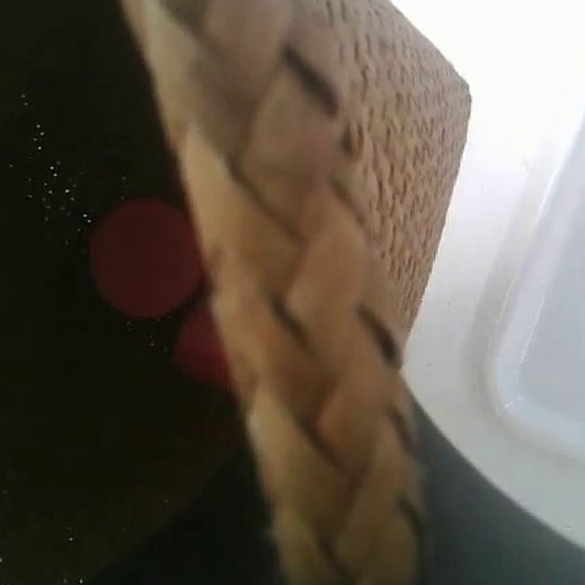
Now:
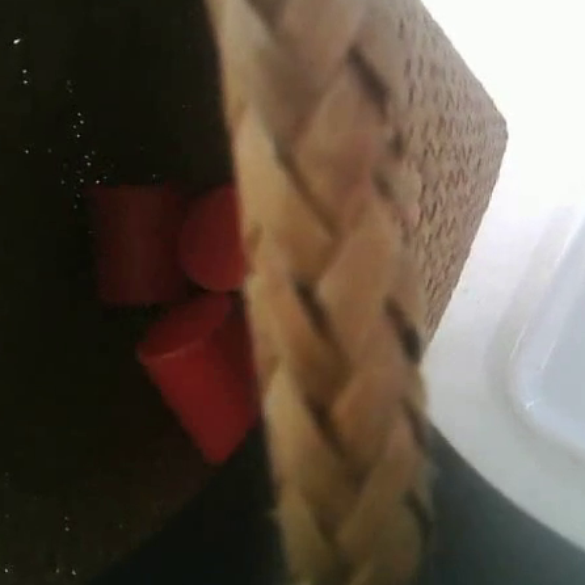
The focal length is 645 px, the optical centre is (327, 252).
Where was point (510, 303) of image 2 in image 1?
[482, 300]
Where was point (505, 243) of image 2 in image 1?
[471, 239]
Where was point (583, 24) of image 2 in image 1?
[528, 7]
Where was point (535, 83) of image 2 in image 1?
[486, 73]
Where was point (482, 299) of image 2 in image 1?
[453, 299]
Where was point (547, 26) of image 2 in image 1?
[492, 14]
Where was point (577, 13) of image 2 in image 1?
out of view
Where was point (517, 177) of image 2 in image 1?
[477, 171]
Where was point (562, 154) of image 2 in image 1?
[519, 142]
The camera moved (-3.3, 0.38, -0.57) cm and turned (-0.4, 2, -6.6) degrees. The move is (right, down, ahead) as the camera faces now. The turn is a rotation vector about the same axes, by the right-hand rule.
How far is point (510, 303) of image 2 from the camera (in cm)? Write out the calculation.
Match in image 1: (482, 300)
Lens distortion: small
Without the rotation = (482, 300) rotated by (0.4, -2, 6.6) degrees = (452, 311)
Parallax in x = 452 - 510 = -58 px
Pixels from centre = 452 - 327 = 125 px
Depth = (focal length × move right - pixels from centre × move ahead) / parallax = (645 × (-3.3) - 125 × (-0.57)) / (-58) = (-2128.5 - (-71.25)) / (-58) = -2057.25 / (-58) = 35.5 cm
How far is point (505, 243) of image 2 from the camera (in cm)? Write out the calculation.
Match in image 1: (471, 239)
Lens distortion: small
Without the rotation = (471, 239) rotated by (0.4, -2, 6.6) degrees = (448, 250)
Parallax in x = 448 - 505 = -57 px
Pixels from centre = 448 - 327 = 121 px
Depth = (focal length × move right - pixels from centre × move ahead) / parallax = (645 × (-3.3) - 121 × (-0.57)) / (-57) = (-2128.5 - (-68.97)) / (-57) = -2059.53 / (-57) = 36.1 cm
